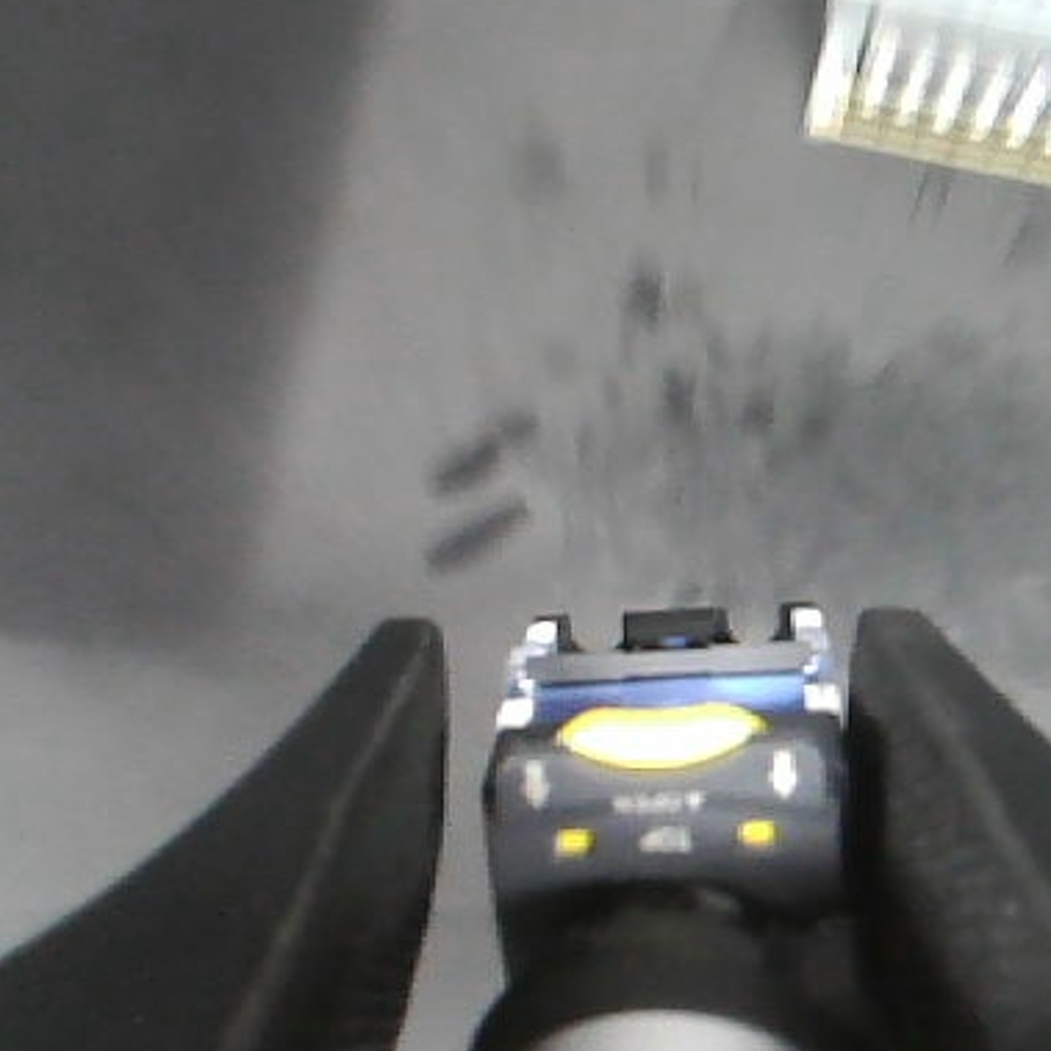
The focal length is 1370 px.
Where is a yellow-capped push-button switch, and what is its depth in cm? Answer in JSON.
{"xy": [689, 733], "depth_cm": 9.5}
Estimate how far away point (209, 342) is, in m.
0.336
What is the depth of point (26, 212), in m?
0.358
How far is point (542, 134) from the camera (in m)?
0.366
